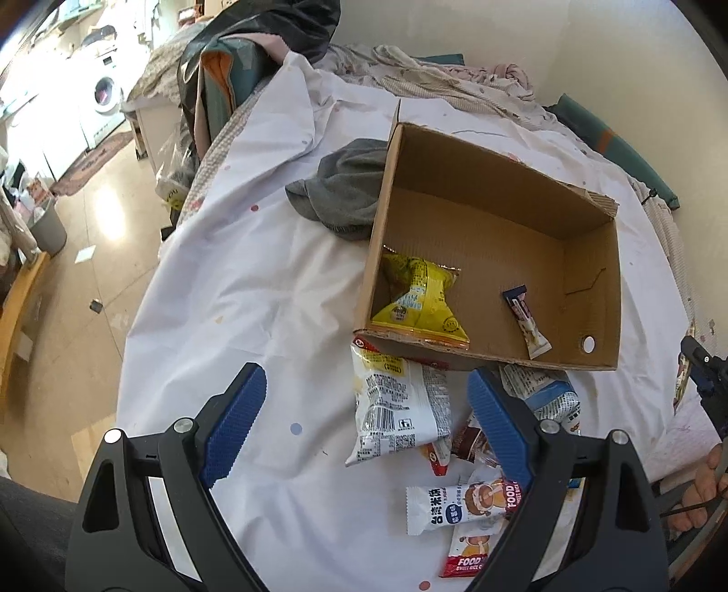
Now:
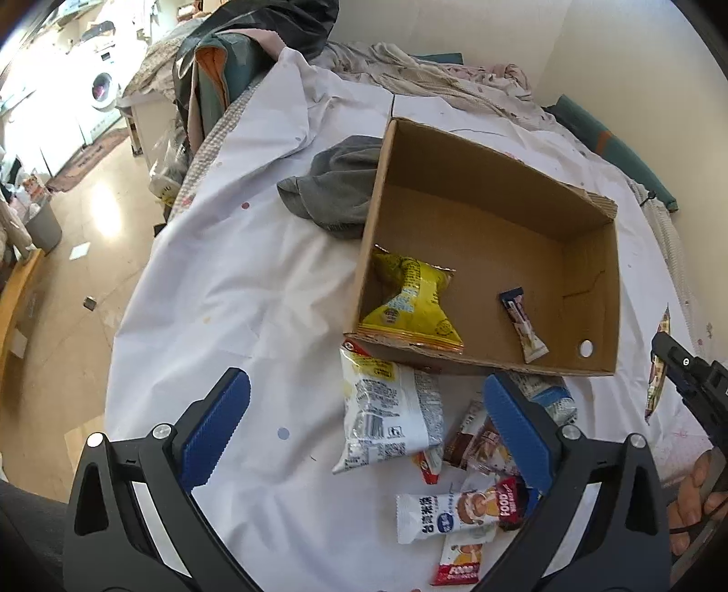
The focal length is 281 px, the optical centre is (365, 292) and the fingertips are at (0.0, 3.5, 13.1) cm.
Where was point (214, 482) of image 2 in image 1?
[231, 477]
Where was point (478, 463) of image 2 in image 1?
[485, 456]
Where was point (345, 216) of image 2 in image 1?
[353, 218]
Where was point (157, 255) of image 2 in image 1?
[168, 257]
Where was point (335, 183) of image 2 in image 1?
[342, 186]
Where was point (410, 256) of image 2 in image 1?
[417, 256]
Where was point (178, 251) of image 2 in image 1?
[188, 253]
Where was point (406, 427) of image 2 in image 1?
[416, 420]
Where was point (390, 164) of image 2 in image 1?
[397, 168]
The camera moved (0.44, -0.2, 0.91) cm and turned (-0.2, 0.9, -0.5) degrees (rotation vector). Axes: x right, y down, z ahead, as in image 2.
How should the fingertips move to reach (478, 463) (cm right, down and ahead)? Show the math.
Same point in image 1: (485, 456)
Lens distortion: too large to triangulate
Estimated depth: about 19.2 cm
Right of the camera: about 9.6 cm
Down from the camera: about 14.5 cm
From the fingertips = (right, down, depth) - fingertips = (9.6, 14.5, 19.2) - (0.0, 3.5, 13.1) = (9.6, 11.0, 6.1) cm
Between the fingers? no
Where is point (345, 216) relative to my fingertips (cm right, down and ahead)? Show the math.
Same point in image 1: (353, 218)
Lens distortion: small
Without the rotation = (353, 218) rotated by (0.2, -0.9, 0.5) degrees = (349, 217)
Shift in x = 349 - 345 = 4 px, too small to triangulate
Estimated depth: about 29.9 cm
Right of the camera: about -2.2 cm
Down from the camera: about -8.3 cm
From the fingertips = (right, down, depth) - fingertips = (-2.2, -8.3, 29.9) - (0.0, 3.5, 13.1) = (-2.2, -11.8, 16.8) cm
Between the fingers? no
